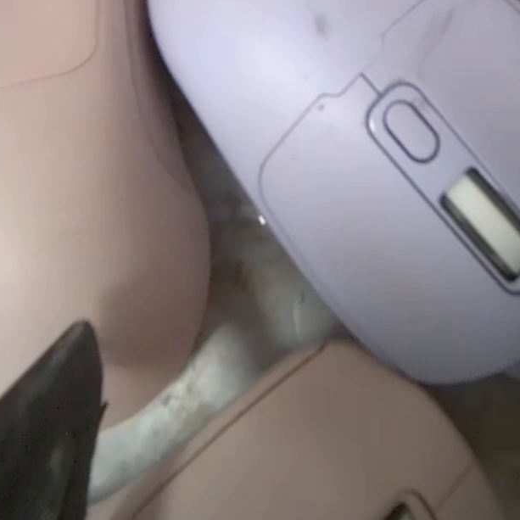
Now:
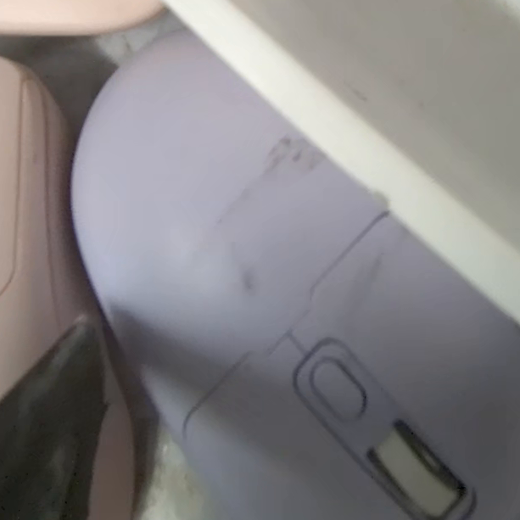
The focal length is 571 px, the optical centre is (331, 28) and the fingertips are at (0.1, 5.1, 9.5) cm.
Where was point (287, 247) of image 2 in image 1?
out of view
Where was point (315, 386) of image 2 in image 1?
[387, 126]
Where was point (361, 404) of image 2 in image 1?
[434, 146]
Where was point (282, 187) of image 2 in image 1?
out of view
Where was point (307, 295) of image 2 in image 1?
[379, 40]
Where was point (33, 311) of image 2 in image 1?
[114, 85]
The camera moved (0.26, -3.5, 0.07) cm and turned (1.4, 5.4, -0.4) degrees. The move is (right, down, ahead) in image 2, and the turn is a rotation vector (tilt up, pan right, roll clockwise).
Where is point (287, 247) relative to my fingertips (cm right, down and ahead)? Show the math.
Match in image 1: out of view, so can't triangulate
Depth by eye ≈ 9.1 cm
Right of the camera ≈ -0.7 cm
Down from the camera ≈ 3.2 cm
Offset = (right, down, depth) - fingertips = (-0.7, 3.2, 9.1) - (0.1, 5.1, 9.5) = (-0.8, -1.9, -0.4) cm
Between the fingers? no
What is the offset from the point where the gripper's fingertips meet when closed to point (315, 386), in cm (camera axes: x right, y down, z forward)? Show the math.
Match in image 1: (387, 126)
Lens distortion: small
Without the rotation = (387, 126) rotated by (-1.4, -5.4, 0.4) degrees = (332, 140)
Parallax in y = 140 - 386 = -246 px
Pixels from centre = 140 - 28 = 112 px
Depth = (focal length × move down - pixels from centre × move ahead) / parallax = (571 × (-3.5) - 112 × 0.07) / (-246) = (-1998.5 - 7.84) / (-246) = -2006.34 / (-246) = 8.2 cm
Right of the camera ≈ -0.2 cm
Down from the camera ≈ 4.8 cm
Offset = (right, down, depth) - fingertips = (-0.2, 4.8, 8.2) - (0.1, 5.1, 9.5) = (-0.3, -0.3, -1.3) cm
Between the fingers? yes
